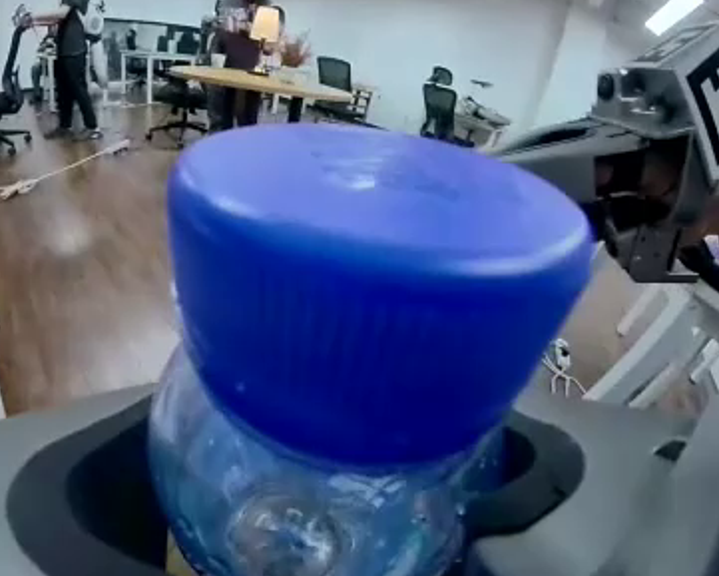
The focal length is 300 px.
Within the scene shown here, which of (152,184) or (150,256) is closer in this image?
(150,256)

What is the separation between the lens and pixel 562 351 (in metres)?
1.398

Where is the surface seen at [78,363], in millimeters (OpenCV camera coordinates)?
(-810, 271, 683)

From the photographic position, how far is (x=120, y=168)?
1.579 metres

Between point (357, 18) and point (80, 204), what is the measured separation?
4.607 meters

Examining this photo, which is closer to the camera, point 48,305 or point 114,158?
point 48,305

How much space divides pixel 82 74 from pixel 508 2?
16.001 ft

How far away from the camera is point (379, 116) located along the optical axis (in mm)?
4136

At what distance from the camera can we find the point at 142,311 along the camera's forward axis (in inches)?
35.57

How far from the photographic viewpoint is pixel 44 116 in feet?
6.415

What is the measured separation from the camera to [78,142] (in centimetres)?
170.0

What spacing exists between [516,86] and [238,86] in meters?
3.750

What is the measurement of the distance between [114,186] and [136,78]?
435.8 cm

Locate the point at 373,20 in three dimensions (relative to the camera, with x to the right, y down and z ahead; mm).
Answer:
(348, -3905, 3421)

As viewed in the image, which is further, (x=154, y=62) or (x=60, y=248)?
(x=154, y=62)

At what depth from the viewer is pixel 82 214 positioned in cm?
113.2

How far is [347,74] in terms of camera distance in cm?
253.9

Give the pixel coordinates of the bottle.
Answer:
[349,313]
